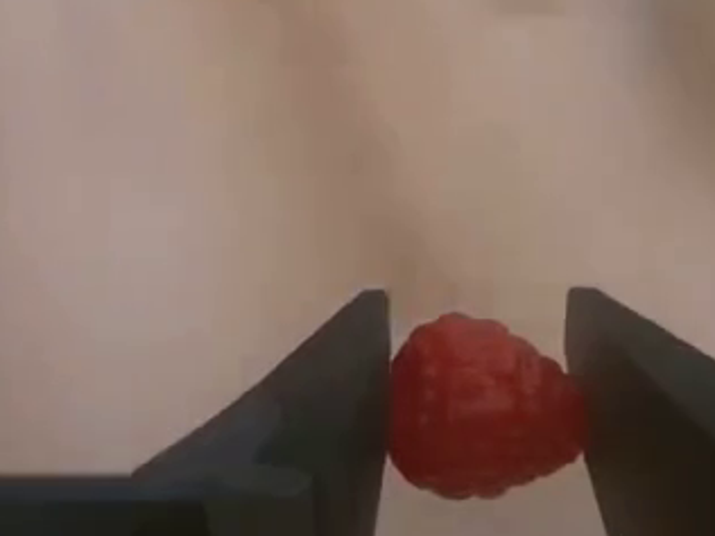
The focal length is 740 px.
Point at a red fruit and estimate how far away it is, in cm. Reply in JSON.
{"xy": [489, 419], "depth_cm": 9.0}
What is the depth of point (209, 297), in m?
0.19
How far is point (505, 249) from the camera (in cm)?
21.2
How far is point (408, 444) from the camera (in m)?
0.09
